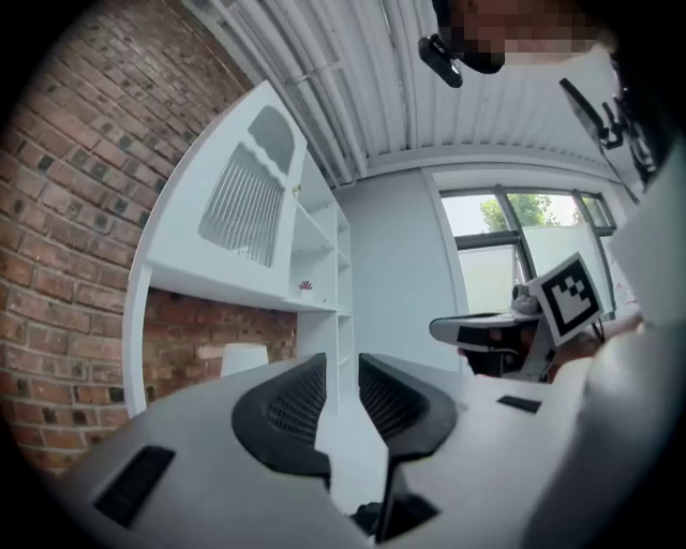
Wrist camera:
- Which is at less depth: the spot at pixel column 468, row 236 or the spot at pixel column 274, row 285?
= spot at pixel column 274, row 285
- Give me the direct distance from the spot at pixel column 274, row 285 to the spot at pixel column 324, row 159. Use meters. Leave out the unit.
= 1.39
- is the camera less than 2.2 m away from the spot at pixel column 421, row 196
(yes/no)
= yes
- Find the depth of the spot at pixel column 463, row 160. Use meters. Leave out the unit.
= 1.32
- Need depth of the spot at pixel column 324, row 159 from the camera. Use meters. Leave out the unit.
= 1.26
- Which has the larger distance to the camera, the spot at pixel column 436, row 360 or the spot at pixel column 387, row 127?
= spot at pixel column 387, row 127
